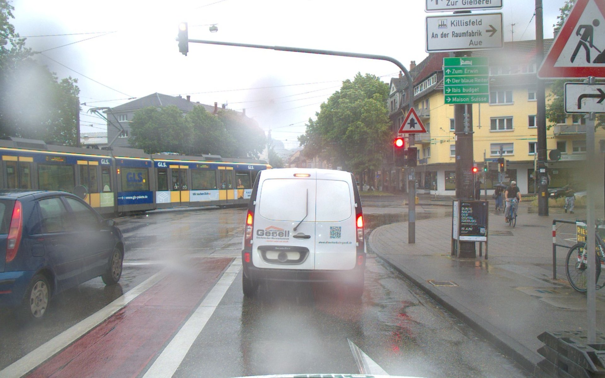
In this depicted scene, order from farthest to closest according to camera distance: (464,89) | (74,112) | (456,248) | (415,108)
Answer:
(74,112)
(415,108)
(456,248)
(464,89)

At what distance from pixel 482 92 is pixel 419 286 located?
17.1 feet

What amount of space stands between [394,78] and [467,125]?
6.47 feet

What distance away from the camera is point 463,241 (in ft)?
38.3

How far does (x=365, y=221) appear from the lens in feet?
25.4

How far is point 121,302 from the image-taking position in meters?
6.80

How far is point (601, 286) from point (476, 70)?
5.80 meters

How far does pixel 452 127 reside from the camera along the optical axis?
11.8 metres

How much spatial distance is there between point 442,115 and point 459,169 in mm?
1267

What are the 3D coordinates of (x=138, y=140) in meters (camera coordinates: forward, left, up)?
(76.60, 25.38, 6.51)

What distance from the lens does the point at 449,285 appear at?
7.89 metres

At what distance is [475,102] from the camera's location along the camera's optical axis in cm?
1140

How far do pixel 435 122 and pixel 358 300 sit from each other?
6243 mm

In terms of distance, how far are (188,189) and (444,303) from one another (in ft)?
85.0

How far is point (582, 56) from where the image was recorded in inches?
150

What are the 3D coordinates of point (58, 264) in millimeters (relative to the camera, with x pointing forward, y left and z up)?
(5857, 2864, -860)

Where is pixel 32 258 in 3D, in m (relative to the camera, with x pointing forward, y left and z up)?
(5.54, 2.99, -0.75)

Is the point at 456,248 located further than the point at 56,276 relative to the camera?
Yes

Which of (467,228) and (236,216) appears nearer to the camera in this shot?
(236,216)

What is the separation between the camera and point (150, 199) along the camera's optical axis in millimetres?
28418

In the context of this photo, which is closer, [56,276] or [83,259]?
[56,276]

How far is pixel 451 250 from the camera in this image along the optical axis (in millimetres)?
12707

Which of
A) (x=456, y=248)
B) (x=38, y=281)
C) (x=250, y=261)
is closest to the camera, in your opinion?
(x=38, y=281)
